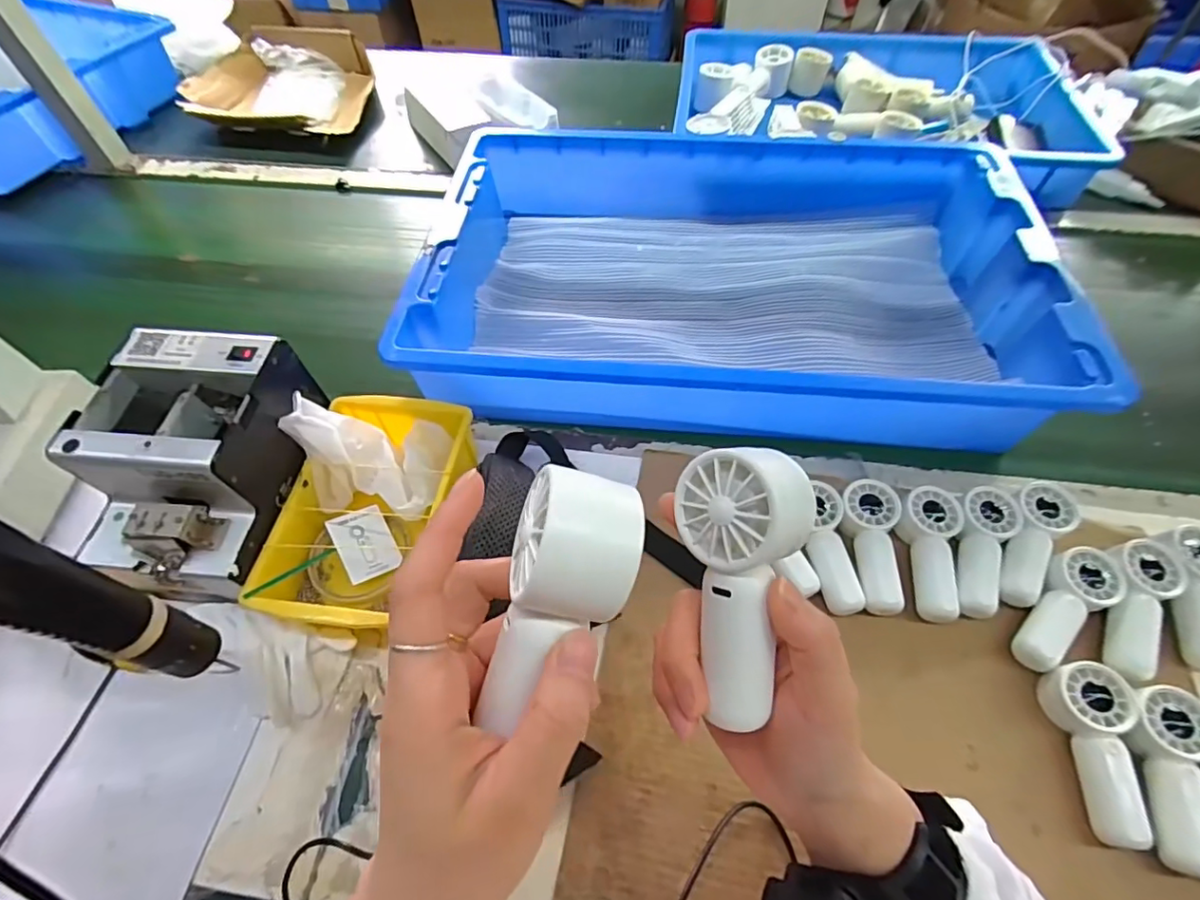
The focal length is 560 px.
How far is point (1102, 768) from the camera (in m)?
0.371
